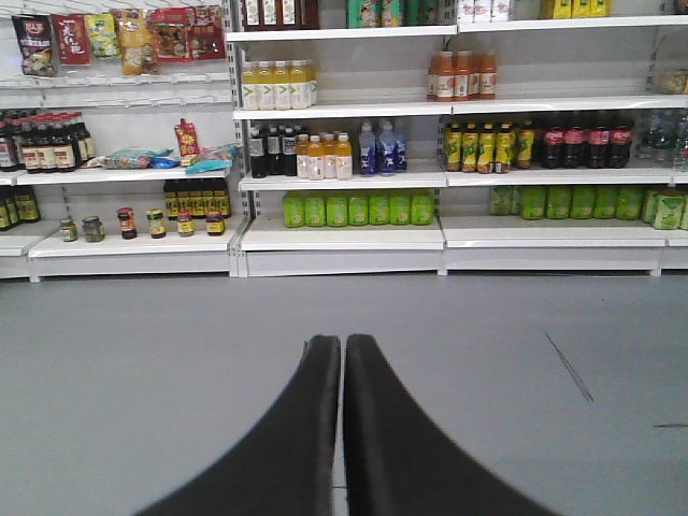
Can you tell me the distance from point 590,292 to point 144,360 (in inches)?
66.86

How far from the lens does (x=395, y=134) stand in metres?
2.27

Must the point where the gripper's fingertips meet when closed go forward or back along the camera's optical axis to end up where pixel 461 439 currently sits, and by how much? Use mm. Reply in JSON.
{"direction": "forward", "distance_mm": 1293}

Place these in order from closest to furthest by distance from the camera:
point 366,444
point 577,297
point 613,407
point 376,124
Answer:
point 366,444, point 613,407, point 577,297, point 376,124

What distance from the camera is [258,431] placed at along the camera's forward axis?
0.252 ft

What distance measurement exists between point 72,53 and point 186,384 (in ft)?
5.43

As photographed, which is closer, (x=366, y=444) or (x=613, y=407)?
(x=366, y=444)

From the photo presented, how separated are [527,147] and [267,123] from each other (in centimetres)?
114.2

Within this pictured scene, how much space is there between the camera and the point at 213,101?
8.183 ft

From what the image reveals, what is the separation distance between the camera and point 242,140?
8.248 ft

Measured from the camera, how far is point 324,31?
207.8 centimetres

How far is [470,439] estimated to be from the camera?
4.625 feet

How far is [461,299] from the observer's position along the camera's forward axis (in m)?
2.12

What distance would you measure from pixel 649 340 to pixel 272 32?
70.06 inches

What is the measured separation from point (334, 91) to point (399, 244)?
2.520 ft

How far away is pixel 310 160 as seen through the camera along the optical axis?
2.24m

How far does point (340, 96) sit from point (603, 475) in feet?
5.92

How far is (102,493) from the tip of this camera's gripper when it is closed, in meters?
1.41

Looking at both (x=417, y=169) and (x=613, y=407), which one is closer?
(x=613, y=407)

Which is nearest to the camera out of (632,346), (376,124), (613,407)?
(613,407)

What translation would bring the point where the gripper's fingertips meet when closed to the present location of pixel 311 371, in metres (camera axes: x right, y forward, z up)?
(-0.006, -0.023, 0.006)

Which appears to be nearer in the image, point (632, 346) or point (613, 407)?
point (613, 407)

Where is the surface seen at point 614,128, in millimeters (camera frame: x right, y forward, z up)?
(1133, 2224, 477)

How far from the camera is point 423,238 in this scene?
2.32 m

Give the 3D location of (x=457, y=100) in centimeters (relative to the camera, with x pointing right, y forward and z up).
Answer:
(48.3, 222.2, 59.5)

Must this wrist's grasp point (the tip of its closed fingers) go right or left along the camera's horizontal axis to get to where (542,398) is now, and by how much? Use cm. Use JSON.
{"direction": "right", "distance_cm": 58.2}

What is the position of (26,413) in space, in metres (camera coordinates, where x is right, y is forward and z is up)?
(-0.920, 1.576, -0.498)
